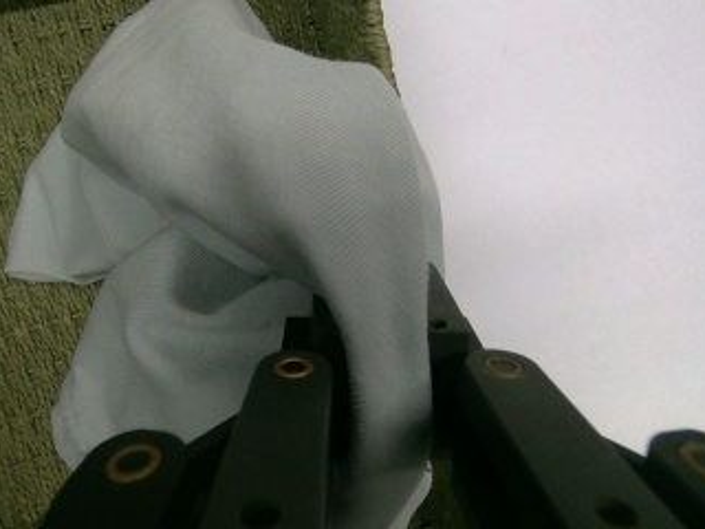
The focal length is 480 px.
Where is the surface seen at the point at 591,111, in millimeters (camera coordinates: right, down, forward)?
(151, -97, 313)

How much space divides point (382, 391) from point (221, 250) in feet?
0.151

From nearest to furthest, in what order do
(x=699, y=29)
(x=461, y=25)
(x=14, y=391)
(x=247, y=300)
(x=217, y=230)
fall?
(x=217, y=230) < (x=247, y=300) < (x=14, y=391) < (x=461, y=25) < (x=699, y=29)

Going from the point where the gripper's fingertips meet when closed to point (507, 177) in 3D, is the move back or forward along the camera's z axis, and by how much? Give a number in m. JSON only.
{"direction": "forward", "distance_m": 0.192}

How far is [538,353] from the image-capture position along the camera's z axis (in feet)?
1.037

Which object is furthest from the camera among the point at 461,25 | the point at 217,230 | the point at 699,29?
the point at 699,29

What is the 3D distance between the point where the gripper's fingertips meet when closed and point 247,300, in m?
0.028

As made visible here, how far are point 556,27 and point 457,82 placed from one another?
73mm

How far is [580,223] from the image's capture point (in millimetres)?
316

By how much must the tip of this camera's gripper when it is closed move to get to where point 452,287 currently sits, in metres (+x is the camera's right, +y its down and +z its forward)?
(0.060, 0.007, 0.190)

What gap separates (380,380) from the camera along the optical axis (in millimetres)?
81

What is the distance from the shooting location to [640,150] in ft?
1.049

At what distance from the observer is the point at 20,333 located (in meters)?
0.257

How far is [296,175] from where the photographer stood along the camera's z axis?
0.263ft

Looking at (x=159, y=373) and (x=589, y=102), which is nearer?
(x=159, y=373)

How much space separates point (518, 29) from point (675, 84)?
0.366 ft

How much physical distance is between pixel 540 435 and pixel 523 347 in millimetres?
270

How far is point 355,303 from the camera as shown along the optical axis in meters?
0.081

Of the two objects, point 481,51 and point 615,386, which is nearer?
point 481,51

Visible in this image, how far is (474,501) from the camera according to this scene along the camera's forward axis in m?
0.072

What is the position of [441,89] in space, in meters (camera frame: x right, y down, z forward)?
(0.054, -0.107, 0.295)

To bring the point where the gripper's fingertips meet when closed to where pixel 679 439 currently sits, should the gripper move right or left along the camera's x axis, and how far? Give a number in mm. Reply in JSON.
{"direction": "right", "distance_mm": 39}

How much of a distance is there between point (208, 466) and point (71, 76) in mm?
268

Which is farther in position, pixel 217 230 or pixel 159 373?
pixel 159 373

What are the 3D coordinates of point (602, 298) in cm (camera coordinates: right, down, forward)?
(16.2, 2.2, 32.1)

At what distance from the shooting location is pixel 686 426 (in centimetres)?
33.7

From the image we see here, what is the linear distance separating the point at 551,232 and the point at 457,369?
0.260m
